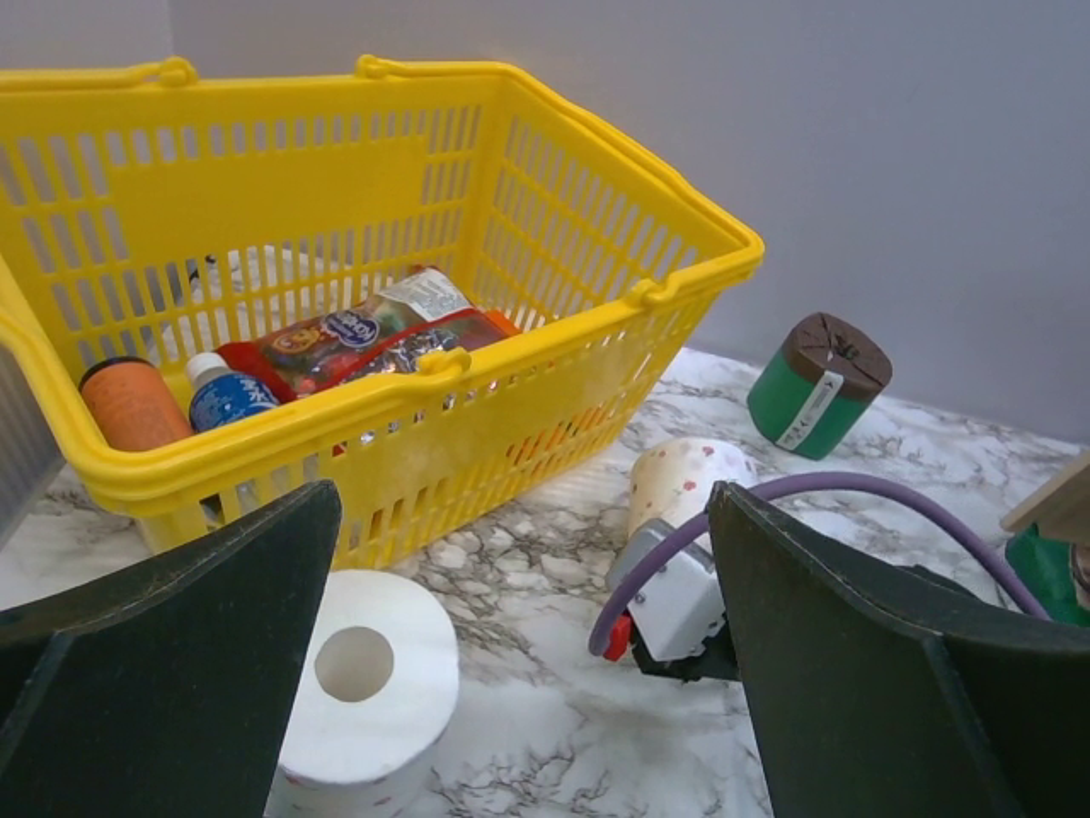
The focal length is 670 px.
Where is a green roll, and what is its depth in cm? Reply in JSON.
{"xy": [826, 374], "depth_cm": 64.2}
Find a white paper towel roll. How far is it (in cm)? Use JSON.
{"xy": [377, 697], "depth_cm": 31.6}
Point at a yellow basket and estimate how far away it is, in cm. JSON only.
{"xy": [142, 171], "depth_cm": 45.0}
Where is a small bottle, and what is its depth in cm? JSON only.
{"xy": [229, 396], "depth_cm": 48.7}
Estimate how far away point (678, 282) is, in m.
0.415
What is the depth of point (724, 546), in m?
0.140
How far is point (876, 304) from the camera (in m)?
0.758
